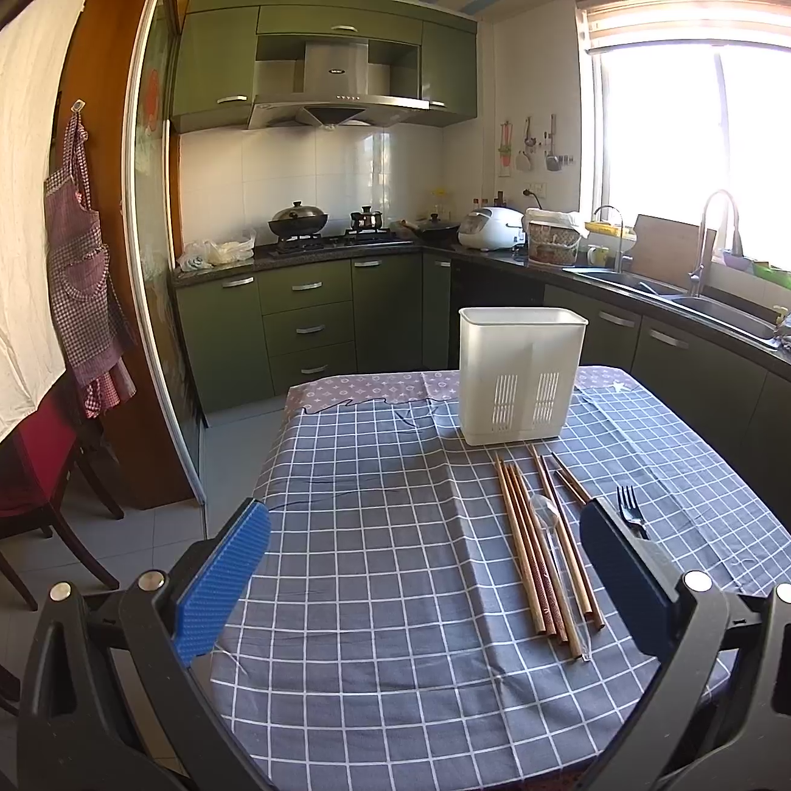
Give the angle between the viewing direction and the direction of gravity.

62 degrees

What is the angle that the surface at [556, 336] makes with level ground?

90 degrees

